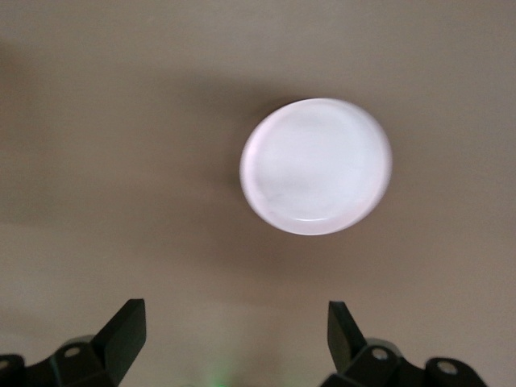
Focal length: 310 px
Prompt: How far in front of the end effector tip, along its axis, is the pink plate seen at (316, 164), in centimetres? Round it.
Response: About 26 cm

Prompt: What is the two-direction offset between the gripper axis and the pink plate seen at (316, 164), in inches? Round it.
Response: 3 in right, 3 in up

